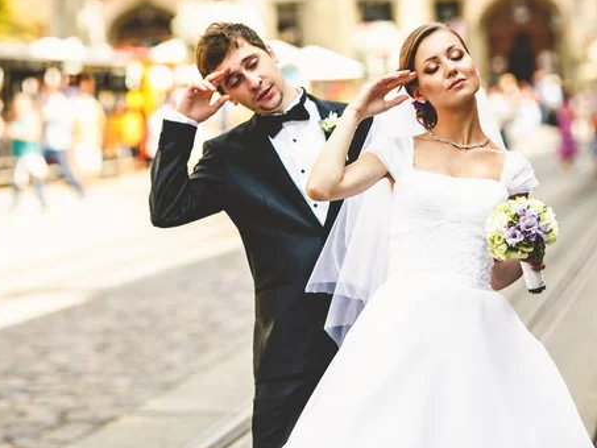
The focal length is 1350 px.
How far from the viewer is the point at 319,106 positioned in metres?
4.39

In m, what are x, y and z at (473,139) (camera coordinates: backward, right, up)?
(-3.94, 0.51, 0.25)

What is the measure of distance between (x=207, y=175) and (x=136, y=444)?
244cm

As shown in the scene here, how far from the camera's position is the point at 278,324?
4185 mm

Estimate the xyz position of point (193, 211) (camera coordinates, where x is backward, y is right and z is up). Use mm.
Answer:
(-4114, -322, 38)

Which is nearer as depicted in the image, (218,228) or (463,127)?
(463,127)

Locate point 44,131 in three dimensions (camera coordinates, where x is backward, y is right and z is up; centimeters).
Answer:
(-2123, -401, 146)

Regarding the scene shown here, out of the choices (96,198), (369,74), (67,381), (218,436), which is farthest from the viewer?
(369,74)

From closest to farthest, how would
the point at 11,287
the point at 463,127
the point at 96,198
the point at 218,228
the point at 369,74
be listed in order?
the point at 463,127, the point at 11,287, the point at 218,228, the point at 96,198, the point at 369,74

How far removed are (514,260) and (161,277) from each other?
8.45 m

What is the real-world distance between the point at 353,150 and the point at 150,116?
23.8 meters

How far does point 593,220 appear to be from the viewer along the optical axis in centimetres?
1585

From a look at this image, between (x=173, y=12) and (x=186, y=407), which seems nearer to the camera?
(x=186, y=407)

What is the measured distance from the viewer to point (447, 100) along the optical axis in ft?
12.6

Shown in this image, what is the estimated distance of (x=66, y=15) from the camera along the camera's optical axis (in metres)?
51.1

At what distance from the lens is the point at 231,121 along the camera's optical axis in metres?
31.6

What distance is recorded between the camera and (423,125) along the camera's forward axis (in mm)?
3988

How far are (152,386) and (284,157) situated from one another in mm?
3613

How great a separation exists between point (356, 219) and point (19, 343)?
5.49 meters

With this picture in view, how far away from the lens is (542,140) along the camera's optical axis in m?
38.5

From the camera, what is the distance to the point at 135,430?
6.57 metres

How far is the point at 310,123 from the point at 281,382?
83 centimetres

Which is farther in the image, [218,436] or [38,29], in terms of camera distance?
[38,29]
